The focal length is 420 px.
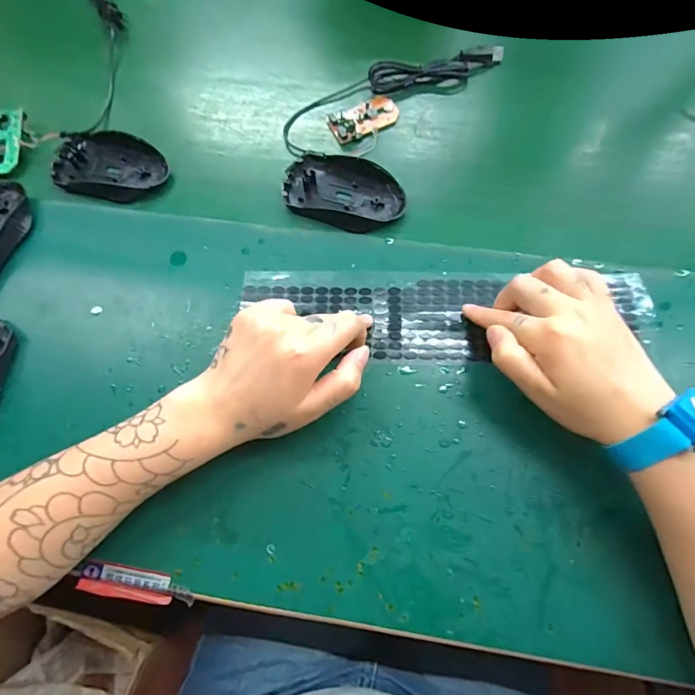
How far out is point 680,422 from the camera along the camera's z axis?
0.24 meters

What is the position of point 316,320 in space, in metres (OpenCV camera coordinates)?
(-0.021, -0.018, 0.288)

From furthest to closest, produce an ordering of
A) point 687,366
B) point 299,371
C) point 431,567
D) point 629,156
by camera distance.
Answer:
1. point 629,156
2. point 687,366
3. point 431,567
4. point 299,371

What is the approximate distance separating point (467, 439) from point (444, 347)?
0.244ft

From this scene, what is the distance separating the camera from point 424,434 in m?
0.33

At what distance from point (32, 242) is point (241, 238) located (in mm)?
190

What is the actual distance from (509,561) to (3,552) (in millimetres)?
324

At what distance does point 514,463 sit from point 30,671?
3.081 ft

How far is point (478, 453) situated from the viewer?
0.32 meters

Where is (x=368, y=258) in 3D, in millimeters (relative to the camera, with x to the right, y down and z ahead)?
(19, -78, 373)

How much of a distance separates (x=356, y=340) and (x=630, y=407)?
0.17 m

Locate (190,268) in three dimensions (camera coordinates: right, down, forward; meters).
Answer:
(-0.139, -0.070, 0.374)

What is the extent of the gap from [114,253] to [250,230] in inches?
4.80

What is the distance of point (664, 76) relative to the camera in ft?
2.23

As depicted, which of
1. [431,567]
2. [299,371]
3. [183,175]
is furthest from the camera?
[183,175]

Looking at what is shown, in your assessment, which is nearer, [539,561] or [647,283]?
[539,561]

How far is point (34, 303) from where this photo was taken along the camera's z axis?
1.207 ft

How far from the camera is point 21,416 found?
13.45 inches

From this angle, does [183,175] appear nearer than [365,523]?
No

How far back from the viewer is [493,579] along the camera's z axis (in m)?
0.29

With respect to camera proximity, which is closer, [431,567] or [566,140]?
[431,567]

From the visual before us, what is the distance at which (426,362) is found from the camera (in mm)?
342

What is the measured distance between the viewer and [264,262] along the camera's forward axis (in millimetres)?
373
